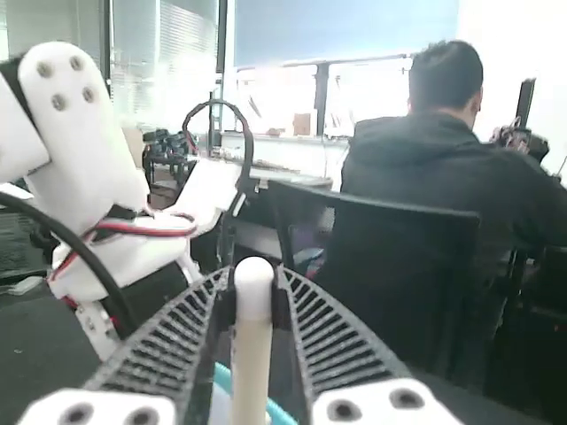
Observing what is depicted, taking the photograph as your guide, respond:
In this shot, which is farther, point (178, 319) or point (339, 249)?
point (339, 249)

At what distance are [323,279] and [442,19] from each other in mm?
1913

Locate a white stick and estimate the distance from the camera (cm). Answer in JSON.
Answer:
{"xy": [252, 346], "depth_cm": 13.2}

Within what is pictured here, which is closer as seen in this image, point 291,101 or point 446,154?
point 446,154

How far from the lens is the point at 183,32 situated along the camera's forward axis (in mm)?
2926

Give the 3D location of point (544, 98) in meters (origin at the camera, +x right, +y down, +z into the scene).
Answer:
(1.164, -0.476, 1.765)

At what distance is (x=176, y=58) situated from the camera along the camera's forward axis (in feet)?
9.598

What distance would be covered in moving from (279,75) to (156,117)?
3.067 ft

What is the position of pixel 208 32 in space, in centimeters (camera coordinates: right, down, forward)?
(-52.4, -131.3, 302.6)

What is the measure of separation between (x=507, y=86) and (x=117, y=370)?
2.196 metres

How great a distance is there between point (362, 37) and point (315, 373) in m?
2.585

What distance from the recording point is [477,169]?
0.717 m

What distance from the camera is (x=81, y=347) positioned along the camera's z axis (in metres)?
0.494

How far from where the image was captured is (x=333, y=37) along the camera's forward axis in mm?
2504

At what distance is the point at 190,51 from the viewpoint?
2.971 m

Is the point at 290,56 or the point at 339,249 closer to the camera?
the point at 339,249

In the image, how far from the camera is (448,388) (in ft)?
1.495

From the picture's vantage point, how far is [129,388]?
0.080 meters
